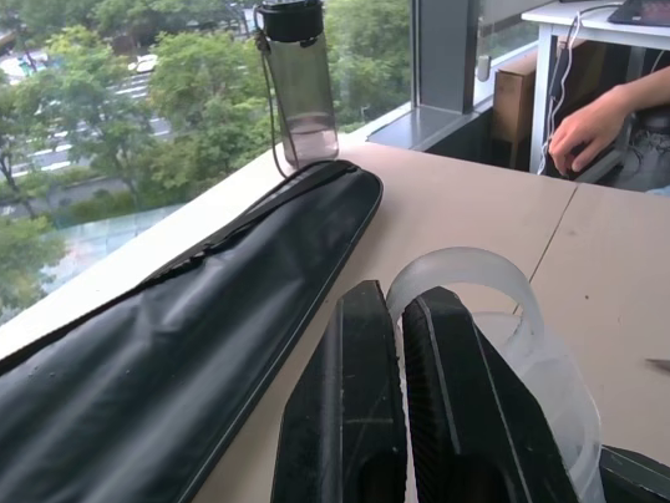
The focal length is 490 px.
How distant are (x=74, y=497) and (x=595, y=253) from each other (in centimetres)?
42.3

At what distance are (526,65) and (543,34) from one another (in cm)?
11.1

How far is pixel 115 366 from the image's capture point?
0.322m

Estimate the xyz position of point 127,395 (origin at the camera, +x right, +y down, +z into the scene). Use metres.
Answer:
(-0.128, 0.090, 0.308)

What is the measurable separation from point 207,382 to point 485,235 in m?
0.277

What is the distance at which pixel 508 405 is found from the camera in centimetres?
6.4

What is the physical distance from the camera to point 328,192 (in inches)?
18.60

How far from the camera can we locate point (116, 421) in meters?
0.296

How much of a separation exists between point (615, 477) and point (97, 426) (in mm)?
273

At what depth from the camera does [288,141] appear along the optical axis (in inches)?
22.53

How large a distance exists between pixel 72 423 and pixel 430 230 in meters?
0.322

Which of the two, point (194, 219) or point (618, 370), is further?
point (194, 219)

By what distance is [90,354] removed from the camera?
32.9cm

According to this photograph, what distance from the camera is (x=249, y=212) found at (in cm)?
44.8

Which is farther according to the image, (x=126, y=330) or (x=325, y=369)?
(x=126, y=330)

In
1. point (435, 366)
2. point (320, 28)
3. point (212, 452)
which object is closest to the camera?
point (435, 366)

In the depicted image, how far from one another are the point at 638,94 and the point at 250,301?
0.744 meters

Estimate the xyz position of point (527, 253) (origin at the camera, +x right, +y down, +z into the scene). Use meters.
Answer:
(0.170, 0.002, 0.432)

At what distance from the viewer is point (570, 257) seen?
16.75 inches

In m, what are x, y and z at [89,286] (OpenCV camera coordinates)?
(-0.203, 0.030, 0.414)

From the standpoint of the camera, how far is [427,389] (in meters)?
0.068

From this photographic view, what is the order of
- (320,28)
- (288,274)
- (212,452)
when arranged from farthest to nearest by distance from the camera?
(320,28), (288,274), (212,452)
